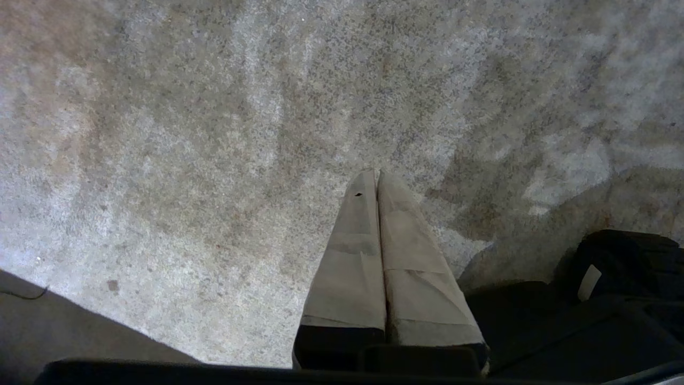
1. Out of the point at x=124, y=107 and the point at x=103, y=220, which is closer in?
Looks like the point at x=124, y=107.
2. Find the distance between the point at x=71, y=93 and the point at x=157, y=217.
Approximately 18.1 centimetres.
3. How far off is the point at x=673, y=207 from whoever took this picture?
Around 44.0 centimetres.
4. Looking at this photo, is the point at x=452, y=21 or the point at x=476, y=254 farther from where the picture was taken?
The point at x=476, y=254 is further away.
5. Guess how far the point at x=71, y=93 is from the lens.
About 41.9 centimetres from the camera.
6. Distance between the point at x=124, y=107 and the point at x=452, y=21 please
approx 39.7 centimetres
